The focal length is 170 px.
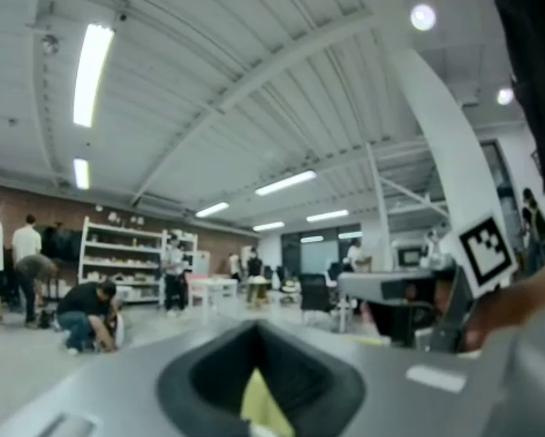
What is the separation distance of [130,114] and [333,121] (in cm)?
261.0

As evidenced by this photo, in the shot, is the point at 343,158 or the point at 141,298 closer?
the point at 343,158

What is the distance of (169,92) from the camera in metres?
1.51

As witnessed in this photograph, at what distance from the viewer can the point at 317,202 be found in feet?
16.57

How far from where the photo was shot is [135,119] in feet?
5.59

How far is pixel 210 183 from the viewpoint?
3663 millimetres

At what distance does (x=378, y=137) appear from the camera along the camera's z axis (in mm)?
2397

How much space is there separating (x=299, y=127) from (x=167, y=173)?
259.3 cm

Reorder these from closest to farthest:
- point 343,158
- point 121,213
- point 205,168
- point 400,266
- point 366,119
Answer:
1. point 400,266
2. point 366,119
3. point 343,158
4. point 205,168
5. point 121,213

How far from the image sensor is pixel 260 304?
4.32 meters

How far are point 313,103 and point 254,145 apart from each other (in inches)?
42.87

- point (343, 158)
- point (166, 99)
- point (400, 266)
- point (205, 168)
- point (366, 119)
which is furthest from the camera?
point (205, 168)

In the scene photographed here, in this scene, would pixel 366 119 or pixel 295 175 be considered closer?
pixel 366 119

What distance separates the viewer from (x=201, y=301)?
4.25m

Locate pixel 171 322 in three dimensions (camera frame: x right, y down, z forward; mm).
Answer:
(-1784, 1843, 2450)

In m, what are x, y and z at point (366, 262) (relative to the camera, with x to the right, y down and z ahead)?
(1.767, 0.781, 2.998)

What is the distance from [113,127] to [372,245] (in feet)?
21.36

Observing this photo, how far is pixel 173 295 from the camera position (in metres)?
3.02

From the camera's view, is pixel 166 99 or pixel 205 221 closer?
pixel 166 99

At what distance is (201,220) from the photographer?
534.1cm

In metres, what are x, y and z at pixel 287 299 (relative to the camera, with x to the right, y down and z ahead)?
(0.488, 2.424, 4.908)

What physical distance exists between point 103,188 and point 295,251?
5.93m

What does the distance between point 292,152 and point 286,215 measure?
295.7 cm
